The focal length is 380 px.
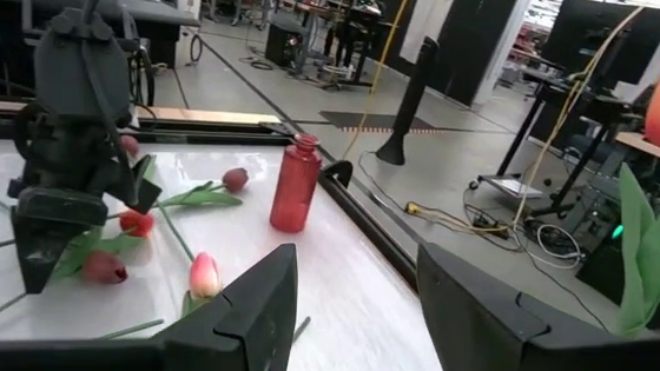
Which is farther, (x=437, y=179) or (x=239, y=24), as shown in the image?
(x=239, y=24)

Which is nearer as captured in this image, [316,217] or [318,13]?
[316,217]

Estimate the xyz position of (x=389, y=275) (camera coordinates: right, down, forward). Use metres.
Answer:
(0.079, 0.120, 0.507)

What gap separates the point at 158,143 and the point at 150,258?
1.009ft

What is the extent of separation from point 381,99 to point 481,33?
184.6 cm

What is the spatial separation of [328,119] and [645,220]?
12.047ft

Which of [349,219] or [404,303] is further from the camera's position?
[349,219]

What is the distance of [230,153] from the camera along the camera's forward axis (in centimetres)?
70.1

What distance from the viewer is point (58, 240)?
319 millimetres

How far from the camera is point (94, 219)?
28.2 centimetres

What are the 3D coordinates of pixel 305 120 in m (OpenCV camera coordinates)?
(-0.227, -0.605, 3.594)

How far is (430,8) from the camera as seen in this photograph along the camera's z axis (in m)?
5.751

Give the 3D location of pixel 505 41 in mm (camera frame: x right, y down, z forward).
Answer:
(2427, -1993, 5364)

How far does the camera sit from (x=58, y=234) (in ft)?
1.043

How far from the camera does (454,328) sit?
3.21 inches

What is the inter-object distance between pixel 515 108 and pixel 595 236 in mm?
3723

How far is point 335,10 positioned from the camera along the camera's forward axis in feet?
16.014

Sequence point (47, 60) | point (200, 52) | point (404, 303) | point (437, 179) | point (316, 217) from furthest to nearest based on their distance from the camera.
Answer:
point (200, 52) → point (437, 179) → point (316, 217) → point (404, 303) → point (47, 60)

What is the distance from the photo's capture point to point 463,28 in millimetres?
5571

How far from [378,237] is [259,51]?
558.6cm

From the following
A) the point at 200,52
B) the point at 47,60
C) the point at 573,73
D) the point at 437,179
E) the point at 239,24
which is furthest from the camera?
the point at 239,24

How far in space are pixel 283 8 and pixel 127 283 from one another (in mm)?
5872

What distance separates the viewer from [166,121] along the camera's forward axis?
0.722 meters
